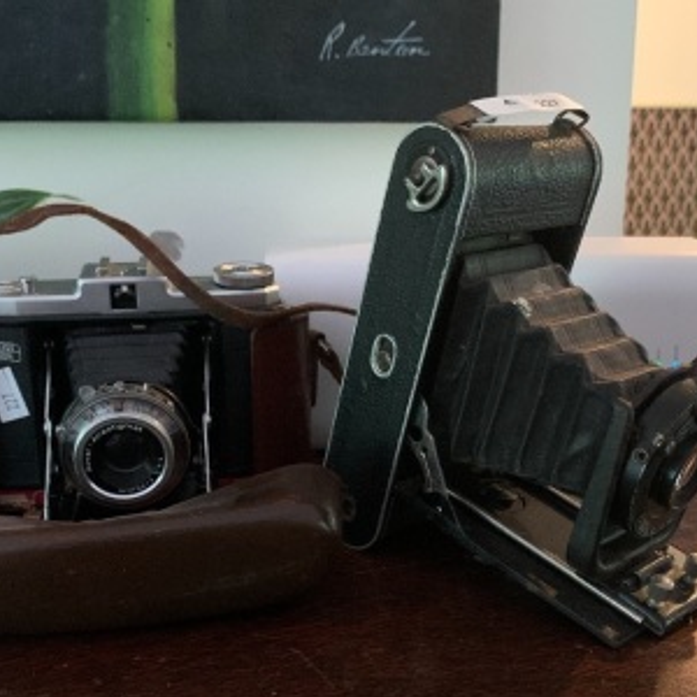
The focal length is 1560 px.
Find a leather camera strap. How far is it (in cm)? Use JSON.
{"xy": [126, 231], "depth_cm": 56.9}
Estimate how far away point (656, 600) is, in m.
0.52
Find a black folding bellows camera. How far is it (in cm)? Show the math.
Position in the image: (528, 382)
Opposite edges: (421, 126), (630, 633)
Size in the image = sqrt((630 - 421)^2 + (633 - 126)^2) = 548 px
Physical size: about 19.1 cm
Distance from the camera = focal length * physical size / size in the image = 1560 * 19.1 / 548 = 54.4 cm
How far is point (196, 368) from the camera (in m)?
0.61
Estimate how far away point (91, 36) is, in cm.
70.5
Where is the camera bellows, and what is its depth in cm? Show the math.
Position in the image: (533, 370)
Opposite edges: (507, 249), (558, 486)
Size in the image = sqrt((558 - 507)^2 + (486 - 249)^2) = 242 px
Physical size: about 8.5 cm
Distance from the camera = focal length * physical size / size in the image = 1560 * 8.5 / 242 = 54.8 cm
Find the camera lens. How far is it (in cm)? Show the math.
Position in the image: (124, 444)
Opposite edges: (59, 437), (189, 451)
Size in the image = sqrt((189 - 59)^2 + (451 - 437)^2) = 131 px
Physical size: about 4.8 cm
Distance from the camera = focal length * physical size / size in the image = 1560 * 4.8 / 131 = 57.2 cm
